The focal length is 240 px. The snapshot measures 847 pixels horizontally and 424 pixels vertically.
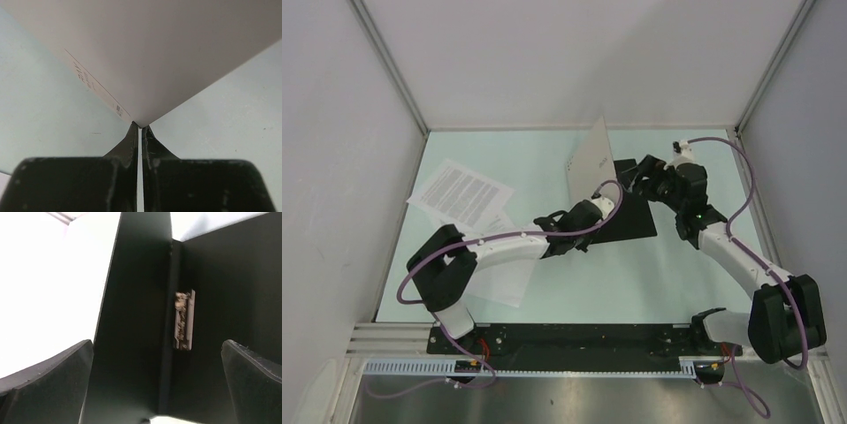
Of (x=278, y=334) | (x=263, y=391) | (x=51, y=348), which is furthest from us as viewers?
(x=51, y=348)

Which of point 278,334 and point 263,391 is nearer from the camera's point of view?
point 263,391

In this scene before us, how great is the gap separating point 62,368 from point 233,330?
0.907ft

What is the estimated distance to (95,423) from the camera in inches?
7.88

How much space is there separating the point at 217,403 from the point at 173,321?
0.142 meters

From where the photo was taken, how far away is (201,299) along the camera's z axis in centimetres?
37.6

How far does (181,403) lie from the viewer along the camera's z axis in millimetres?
354

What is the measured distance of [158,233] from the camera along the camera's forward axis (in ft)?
1.070

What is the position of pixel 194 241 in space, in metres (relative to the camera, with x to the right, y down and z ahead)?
(0.096, -0.137, 0.416)

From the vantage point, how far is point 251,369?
0.097 metres

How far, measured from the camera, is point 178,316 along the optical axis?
0.382 metres

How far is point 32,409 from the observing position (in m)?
0.081

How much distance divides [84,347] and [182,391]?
262 mm

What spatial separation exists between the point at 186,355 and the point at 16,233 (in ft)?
2.215

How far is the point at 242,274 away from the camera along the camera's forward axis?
0.339 metres

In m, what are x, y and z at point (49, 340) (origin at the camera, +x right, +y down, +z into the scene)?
(-0.274, 0.067, 0.724)

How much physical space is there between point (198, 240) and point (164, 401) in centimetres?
27.8

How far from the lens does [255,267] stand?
32.8 cm

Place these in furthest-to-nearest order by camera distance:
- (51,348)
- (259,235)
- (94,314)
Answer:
(51,348) > (94,314) > (259,235)

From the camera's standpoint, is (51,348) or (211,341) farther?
(51,348)

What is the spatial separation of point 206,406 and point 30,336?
2.138ft

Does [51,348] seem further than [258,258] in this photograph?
Yes

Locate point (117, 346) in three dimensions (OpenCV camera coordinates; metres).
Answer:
(-0.022, 0.027, 0.228)
